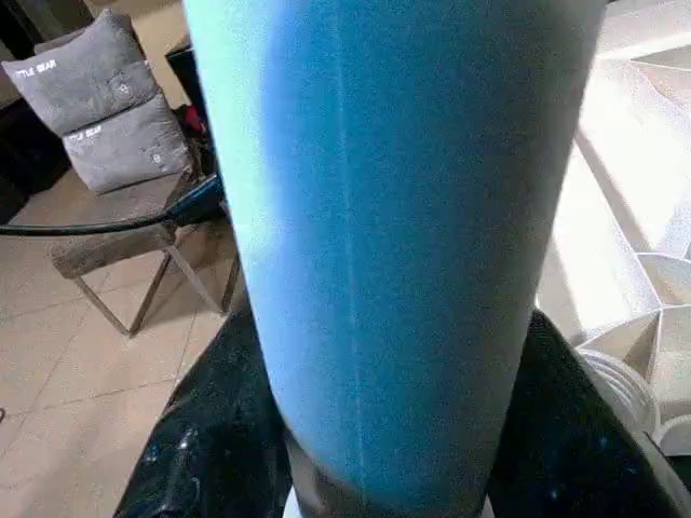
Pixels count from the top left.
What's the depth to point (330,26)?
3.8 centimeters

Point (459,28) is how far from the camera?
3.8 centimeters

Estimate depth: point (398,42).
3.8 centimeters

